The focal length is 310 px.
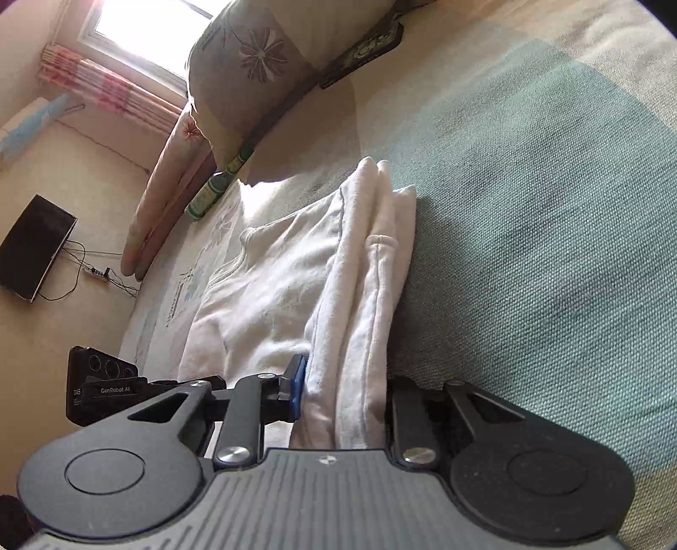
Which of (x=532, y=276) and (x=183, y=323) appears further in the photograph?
(x=183, y=323)

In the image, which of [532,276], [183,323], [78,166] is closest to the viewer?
[532,276]

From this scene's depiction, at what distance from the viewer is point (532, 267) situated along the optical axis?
10.2 cm

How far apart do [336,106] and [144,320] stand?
80.8 centimetres

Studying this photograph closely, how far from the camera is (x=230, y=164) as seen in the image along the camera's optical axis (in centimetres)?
61.3

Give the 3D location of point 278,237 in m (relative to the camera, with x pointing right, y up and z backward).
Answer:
(-0.041, 0.044, -0.260)

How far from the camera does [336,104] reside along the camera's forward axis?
35.2 centimetres

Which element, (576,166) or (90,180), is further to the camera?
(90,180)

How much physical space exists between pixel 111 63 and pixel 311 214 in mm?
3147

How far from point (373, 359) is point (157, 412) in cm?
6.8

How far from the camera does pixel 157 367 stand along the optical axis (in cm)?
48.1

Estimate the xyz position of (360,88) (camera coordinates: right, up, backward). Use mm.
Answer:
(39, 240, -321)

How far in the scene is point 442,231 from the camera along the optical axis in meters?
0.147

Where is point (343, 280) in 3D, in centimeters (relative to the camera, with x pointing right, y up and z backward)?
(0.6, 0.3, -12.3)

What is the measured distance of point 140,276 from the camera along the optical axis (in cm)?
144.2

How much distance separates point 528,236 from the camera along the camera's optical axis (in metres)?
0.108

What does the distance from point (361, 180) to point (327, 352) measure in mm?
77

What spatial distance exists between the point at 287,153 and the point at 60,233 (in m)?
2.125

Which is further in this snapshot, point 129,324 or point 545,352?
point 129,324

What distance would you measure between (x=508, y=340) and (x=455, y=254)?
5.0 centimetres

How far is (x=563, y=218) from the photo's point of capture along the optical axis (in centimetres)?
9.6

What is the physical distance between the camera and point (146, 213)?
1100 mm

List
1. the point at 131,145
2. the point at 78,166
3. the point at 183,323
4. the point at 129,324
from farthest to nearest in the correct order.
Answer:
the point at 131,145 > the point at 78,166 > the point at 129,324 > the point at 183,323
